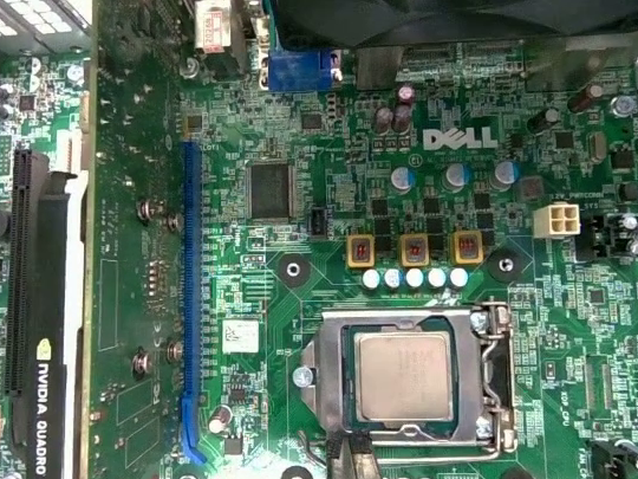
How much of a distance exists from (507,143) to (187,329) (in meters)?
0.131

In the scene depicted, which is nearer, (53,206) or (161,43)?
(53,206)

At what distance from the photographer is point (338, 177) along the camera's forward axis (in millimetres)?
172

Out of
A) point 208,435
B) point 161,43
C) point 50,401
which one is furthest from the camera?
point 208,435

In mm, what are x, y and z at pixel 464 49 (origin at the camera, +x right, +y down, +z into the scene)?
(54, -71, 176)

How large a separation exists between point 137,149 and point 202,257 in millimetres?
57

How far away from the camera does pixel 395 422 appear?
16.0 cm

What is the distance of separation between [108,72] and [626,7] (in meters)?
0.123

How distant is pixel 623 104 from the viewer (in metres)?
0.170

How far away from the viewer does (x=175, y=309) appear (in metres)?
0.148

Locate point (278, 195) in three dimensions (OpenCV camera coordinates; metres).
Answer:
(-0.015, -0.016, 0.170)

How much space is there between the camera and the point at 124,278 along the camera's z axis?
0.113m

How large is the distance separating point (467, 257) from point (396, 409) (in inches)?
2.27

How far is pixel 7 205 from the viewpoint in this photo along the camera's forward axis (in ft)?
0.563

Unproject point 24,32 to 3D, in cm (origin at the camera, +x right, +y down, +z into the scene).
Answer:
(-10.8, -7.6, 16.6)

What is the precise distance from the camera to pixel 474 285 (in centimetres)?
16.7

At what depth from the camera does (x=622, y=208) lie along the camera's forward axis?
0.168 meters

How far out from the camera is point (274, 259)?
0.170m

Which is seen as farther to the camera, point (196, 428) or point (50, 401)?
point (196, 428)

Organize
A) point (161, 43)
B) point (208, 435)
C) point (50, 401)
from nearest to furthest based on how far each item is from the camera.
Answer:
point (50, 401)
point (161, 43)
point (208, 435)

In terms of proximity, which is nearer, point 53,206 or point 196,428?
point 53,206

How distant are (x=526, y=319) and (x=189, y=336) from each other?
117 mm

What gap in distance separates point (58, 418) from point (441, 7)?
13.1 centimetres
